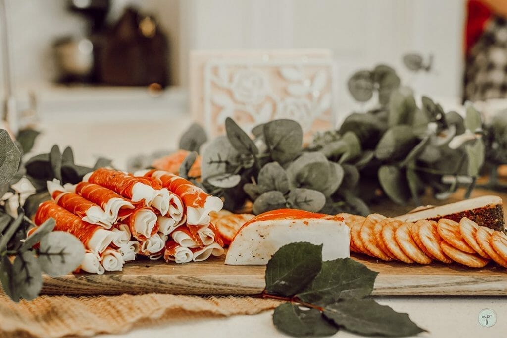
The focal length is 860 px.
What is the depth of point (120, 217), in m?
0.740
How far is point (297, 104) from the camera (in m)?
1.158
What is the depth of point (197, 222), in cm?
74.4
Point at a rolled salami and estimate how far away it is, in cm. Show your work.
Location: (131, 187)
Endpoints: (88, 172), (168, 200)
Size in the image = sqrt((168 - 88)**2 + (200 - 172)**2) = 85 px
Real size ~ 7.3 cm
Depth = focal length * real size / size in the image = 860 * 7.3 / 85 = 73.9 cm
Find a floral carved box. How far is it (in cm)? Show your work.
Location: (262, 88)
Endpoints: (191, 87), (332, 89)
Size in the image = sqrt((332 - 191)**2 + (89 - 87)**2) = 141 px
Real size ~ 19.4 cm
Depth = focal length * real size / size in the image = 860 * 19.4 / 141 = 118.3 cm
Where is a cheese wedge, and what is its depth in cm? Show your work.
Location: (288, 233)
Endpoints: (231, 242), (347, 229)
Size in the image = sqrt((347 - 231)**2 + (242 - 229)**2) = 117 px
Real size ~ 10.0 cm
Depth = focal length * real size / size in the image = 860 * 10.0 / 117 = 73.5 cm
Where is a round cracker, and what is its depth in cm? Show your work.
Location: (463, 256)
Endpoints: (440, 246), (484, 265)
Size in the image = sqrt((484 - 440)**2 + (265 - 246)**2) = 48 px
Real size ~ 4.2 cm
Depth = focal length * real size / size in the image = 860 * 4.2 / 48 = 75.2 cm
